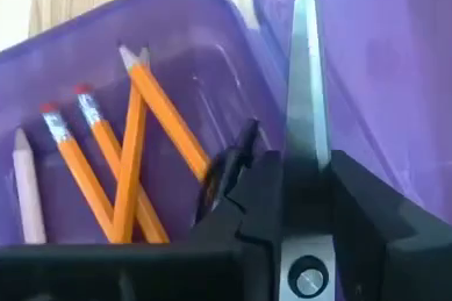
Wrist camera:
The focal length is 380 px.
Operator: Stretching a string straight from the camera to each, which of the pencils at (112, 163) or the scissors at (305, 64) needs less string?
A. the pencils
B. the scissors
Robot: B
Operator: Taking the top-left corner as the origin, which would have the minimum y pixel coordinate, the scissors at (305, 64) or the pencils at (112, 163)?
A. the scissors
B. the pencils
Robot: A
Operator: To grab the pencils at (112, 163), should the gripper move toward the right or left side of the image?
A. left
B. right
Robot: A
Operator: Picture a shutter sliding up over the image from the bottom. Which gets covered first: the pencils at (112, 163) or the scissors at (305, 64)?
A. the scissors
B. the pencils
Robot: B
Operator: To wedge a folded napkin into the gap between the scissors at (305, 64) and the pencils at (112, 163), which side of the scissors at (305, 64) should it go against, from the camera's view: right or left?
A. right
B. left
Robot: B
